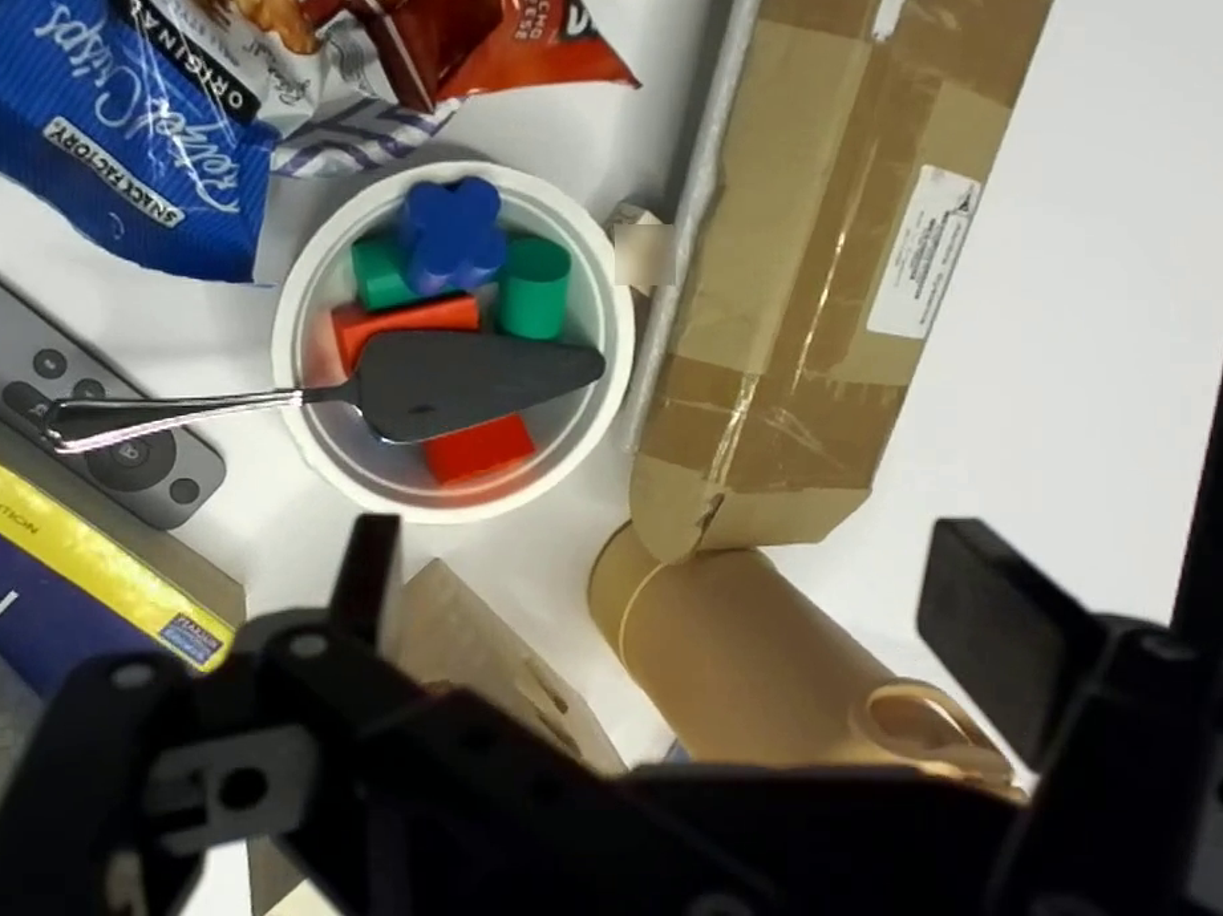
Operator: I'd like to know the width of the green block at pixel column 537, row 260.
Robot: 28 mm
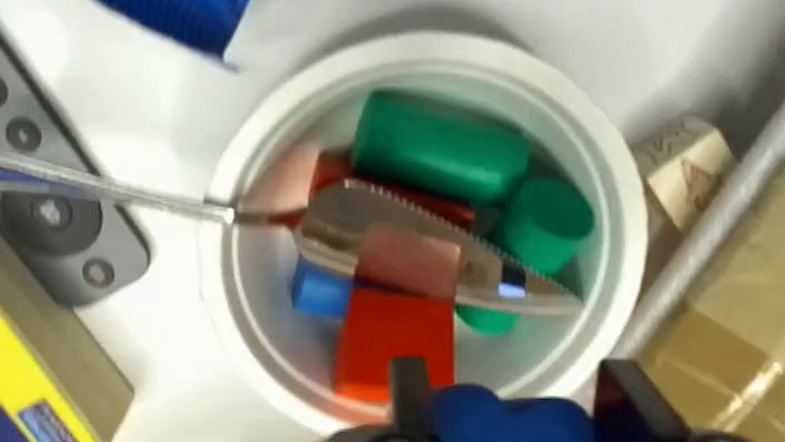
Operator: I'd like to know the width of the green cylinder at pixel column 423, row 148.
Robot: 28 mm
